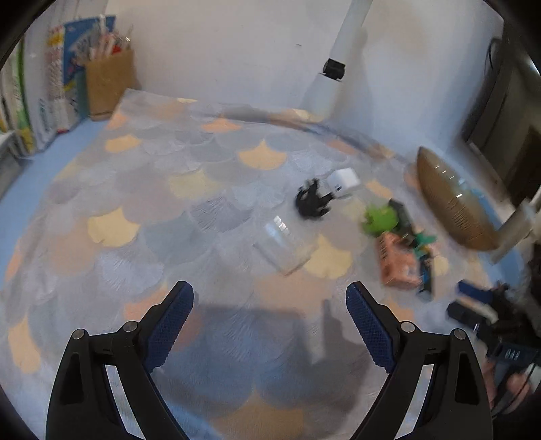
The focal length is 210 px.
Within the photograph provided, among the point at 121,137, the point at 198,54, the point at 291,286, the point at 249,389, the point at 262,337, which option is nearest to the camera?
the point at 249,389

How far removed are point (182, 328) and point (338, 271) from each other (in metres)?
0.134

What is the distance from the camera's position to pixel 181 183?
0.629 ft

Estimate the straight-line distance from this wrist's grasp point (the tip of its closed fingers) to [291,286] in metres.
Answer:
0.031

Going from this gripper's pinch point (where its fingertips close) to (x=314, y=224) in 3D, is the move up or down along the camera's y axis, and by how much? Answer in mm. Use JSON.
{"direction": "up", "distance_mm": 37}

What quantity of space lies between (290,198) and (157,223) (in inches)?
5.23

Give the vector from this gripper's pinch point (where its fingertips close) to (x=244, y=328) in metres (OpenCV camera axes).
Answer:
(-0.015, 0.032, -0.006)

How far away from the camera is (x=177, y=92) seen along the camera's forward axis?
319 mm

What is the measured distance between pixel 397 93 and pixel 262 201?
402 mm

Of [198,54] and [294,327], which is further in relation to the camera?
[198,54]

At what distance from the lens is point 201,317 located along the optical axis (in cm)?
12.2

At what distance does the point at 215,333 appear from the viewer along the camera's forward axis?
0.386 feet

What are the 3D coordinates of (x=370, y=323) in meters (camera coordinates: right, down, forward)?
(0.046, 0.044, 0.079)

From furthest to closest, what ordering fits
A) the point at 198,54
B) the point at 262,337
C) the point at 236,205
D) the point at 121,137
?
1. the point at 198,54
2. the point at 121,137
3. the point at 236,205
4. the point at 262,337

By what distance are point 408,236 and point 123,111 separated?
0.439 metres

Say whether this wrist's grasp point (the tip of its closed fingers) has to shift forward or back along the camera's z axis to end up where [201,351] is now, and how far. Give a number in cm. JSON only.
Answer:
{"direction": "back", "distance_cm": 2.3}

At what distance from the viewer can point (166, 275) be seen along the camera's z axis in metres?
0.132

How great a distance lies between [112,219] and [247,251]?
12.4 cm

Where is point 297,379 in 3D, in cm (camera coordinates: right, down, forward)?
(1.9, 10.0, 10.8)

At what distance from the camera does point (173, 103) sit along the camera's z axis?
0.879ft

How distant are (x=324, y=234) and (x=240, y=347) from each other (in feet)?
0.424

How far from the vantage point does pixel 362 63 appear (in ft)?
0.908

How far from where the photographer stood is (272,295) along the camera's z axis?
0.474 feet

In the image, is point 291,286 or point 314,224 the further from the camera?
point 314,224

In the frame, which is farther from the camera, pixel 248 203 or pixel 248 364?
pixel 248 203

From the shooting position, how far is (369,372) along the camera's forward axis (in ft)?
0.385

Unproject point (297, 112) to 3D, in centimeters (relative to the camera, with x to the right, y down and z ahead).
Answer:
(4.4, -17.3, 28.2)
